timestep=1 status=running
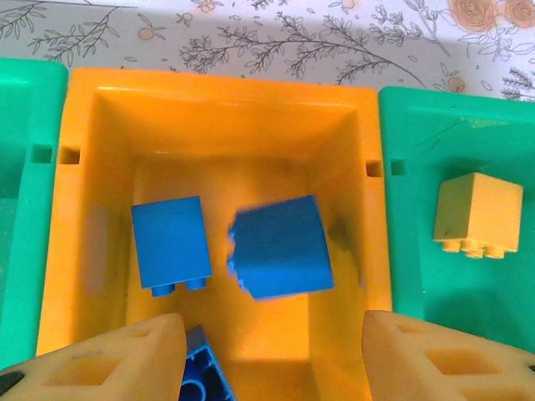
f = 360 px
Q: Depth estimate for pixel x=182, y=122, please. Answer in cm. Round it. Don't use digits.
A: sixteen centimetres
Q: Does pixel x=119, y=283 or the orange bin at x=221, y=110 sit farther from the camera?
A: pixel x=119, y=283
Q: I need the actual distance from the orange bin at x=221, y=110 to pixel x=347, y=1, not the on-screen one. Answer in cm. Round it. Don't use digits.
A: sixteen centimetres
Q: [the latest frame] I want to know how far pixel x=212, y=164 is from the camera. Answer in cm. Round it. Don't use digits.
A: twenty-one centimetres
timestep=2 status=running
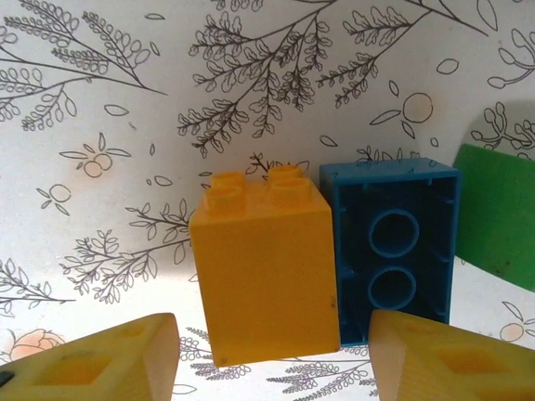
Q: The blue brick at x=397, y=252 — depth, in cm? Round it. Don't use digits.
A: nine centimetres
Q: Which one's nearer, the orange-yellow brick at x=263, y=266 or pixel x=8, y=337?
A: the orange-yellow brick at x=263, y=266
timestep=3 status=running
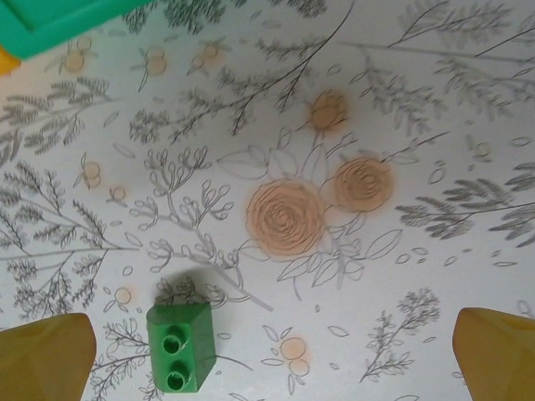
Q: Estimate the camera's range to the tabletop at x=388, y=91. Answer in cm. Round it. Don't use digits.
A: seventeen centimetres
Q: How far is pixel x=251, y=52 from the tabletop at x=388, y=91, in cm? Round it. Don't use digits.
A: seven centimetres
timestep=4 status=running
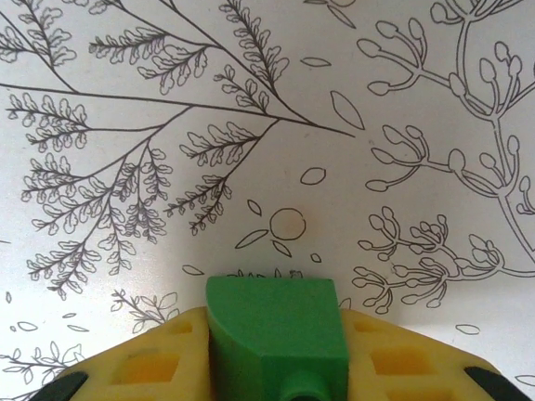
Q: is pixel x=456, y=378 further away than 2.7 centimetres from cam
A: yes
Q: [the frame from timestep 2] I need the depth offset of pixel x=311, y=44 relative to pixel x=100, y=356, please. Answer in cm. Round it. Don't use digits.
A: three centimetres
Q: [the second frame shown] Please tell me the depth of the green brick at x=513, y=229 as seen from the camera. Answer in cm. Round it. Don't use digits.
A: nine centimetres
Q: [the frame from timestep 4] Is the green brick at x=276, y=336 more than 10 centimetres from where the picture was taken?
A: no
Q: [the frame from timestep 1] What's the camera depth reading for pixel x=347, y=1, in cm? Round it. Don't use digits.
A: twenty-four centimetres
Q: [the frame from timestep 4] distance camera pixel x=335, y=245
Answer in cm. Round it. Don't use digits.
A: nine centimetres
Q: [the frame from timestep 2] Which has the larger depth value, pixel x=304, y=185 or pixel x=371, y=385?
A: pixel x=371, y=385
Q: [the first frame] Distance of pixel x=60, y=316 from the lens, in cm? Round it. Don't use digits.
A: twelve centimetres
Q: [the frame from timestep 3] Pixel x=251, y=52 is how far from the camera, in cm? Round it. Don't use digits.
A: eighteen centimetres
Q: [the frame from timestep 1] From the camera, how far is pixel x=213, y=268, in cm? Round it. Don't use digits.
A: twenty centimetres
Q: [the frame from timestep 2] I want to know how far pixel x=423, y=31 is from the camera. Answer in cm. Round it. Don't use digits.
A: ten centimetres
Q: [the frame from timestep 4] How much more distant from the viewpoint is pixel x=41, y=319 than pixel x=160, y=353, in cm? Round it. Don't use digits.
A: three centimetres
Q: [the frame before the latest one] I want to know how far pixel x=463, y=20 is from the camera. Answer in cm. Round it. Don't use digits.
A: sixteen centimetres
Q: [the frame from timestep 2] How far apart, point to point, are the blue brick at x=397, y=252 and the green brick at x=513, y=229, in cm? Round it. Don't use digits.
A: three centimetres
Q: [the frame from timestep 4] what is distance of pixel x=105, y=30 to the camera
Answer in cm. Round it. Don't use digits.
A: eight centimetres
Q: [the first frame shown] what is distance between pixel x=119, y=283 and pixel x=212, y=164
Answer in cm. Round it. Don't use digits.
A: eight centimetres
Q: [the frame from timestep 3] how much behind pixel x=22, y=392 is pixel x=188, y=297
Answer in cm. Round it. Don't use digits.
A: twelve centimetres
